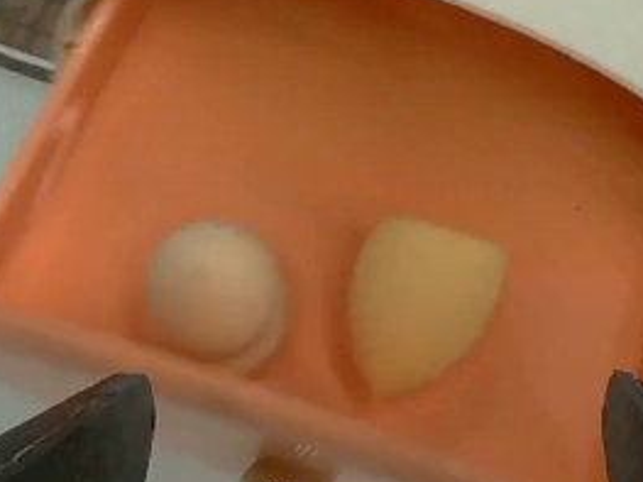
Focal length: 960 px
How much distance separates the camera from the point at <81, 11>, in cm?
The point at <81, 11> sits about 28.6 centimeters away.
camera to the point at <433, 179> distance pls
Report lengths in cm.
It's roughly 29.3 centimeters from the lens.
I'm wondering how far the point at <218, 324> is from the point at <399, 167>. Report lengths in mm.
It comes to 93 millimeters.
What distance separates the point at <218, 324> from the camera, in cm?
Approximately 22.5 centimeters.
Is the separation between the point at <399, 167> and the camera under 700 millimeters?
Yep.
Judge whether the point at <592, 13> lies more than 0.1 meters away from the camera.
Yep.
